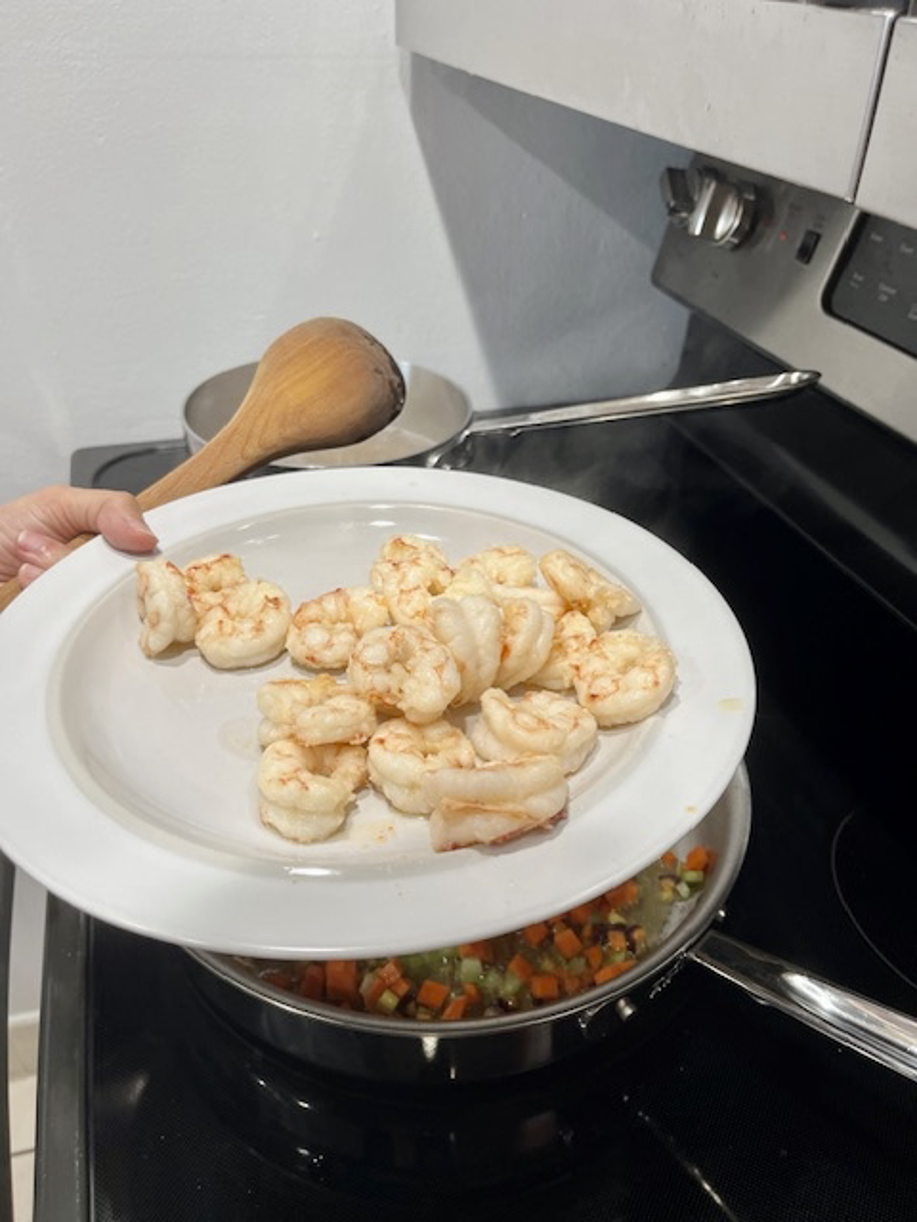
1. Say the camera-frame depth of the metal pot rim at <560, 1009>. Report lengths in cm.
Approximately 50.8 centimeters.
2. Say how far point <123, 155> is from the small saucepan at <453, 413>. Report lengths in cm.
Approximately 23.9 centimeters.
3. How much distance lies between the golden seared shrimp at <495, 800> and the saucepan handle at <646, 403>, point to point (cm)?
Approximately 36.7 centimeters.
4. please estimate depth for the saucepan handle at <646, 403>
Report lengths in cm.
Approximately 81.0 centimeters.
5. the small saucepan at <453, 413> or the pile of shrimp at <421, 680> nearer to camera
The pile of shrimp.
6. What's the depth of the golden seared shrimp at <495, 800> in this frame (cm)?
Approximately 50.3 centimeters.
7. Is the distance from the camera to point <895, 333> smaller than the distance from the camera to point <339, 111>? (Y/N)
Y.
